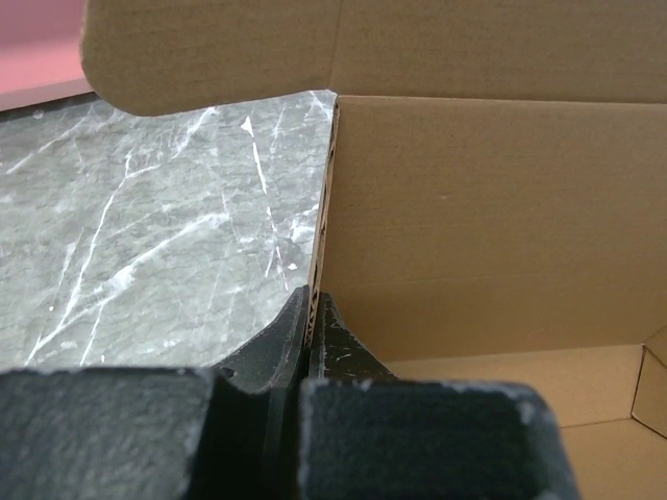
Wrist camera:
nearest pick (the point at (264, 208), the point at (372, 261)) = The point at (372, 261).
the point at (428, 180) depth from viewpoint = 5 inches.
foreground pick, the point at (158, 463) vs the point at (647, 353) = The point at (158, 463).
